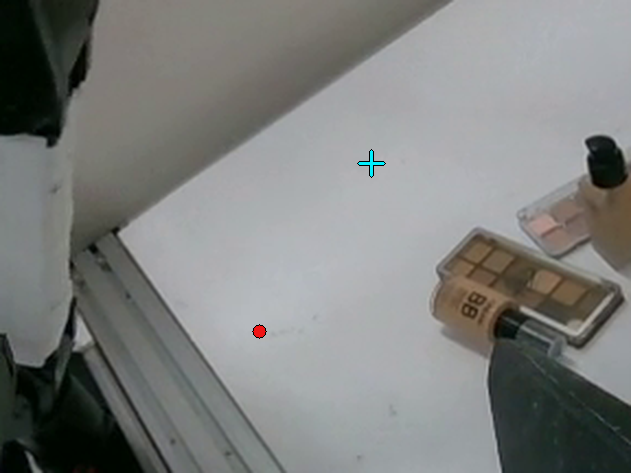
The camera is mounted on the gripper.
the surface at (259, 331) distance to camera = 690 mm.
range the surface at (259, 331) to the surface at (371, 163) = 201 mm.
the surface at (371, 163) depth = 792 mm.
